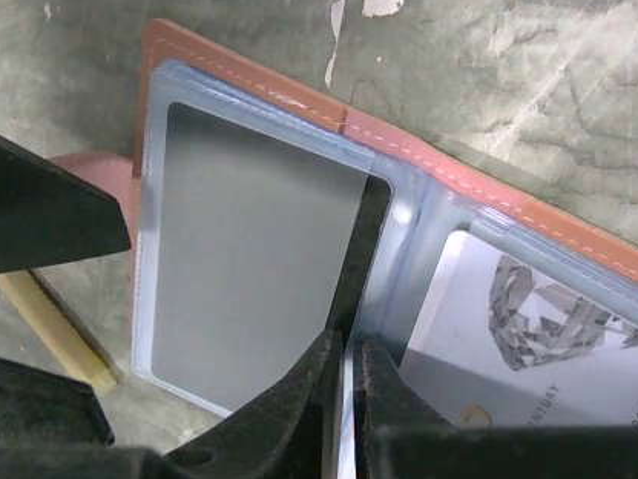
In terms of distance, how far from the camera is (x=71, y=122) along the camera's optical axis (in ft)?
0.620

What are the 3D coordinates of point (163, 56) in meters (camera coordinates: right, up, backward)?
(-0.038, 0.045, -0.156)

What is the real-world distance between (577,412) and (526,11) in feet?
0.253

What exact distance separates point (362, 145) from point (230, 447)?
0.238 feet

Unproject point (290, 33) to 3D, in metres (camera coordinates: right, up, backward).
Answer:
(-0.006, 0.045, -0.135)

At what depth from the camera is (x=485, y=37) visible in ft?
0.366

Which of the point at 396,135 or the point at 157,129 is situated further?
the point at 157,129

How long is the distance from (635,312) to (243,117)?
0.302ft

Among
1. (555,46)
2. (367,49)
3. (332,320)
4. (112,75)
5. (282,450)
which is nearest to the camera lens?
(282,450)

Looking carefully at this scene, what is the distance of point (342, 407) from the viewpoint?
140 mm

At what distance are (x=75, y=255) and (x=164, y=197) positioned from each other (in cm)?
2.6

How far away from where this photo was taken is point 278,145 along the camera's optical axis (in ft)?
0.451

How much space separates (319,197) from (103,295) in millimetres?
110

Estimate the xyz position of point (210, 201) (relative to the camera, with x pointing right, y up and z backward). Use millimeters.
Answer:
(-26, 9, -153)

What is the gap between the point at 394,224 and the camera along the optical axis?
129 mm

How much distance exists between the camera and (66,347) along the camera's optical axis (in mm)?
224

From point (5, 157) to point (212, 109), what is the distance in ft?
0.150

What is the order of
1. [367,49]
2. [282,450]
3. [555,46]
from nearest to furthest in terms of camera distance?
[282,450], [555,46], [367,49]

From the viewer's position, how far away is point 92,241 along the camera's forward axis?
5.99 inches

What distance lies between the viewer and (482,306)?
0.120 metres

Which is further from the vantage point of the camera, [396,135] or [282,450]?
[396,135]

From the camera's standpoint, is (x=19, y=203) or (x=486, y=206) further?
(x=19, y=203)

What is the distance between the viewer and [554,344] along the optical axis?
4.47 inches
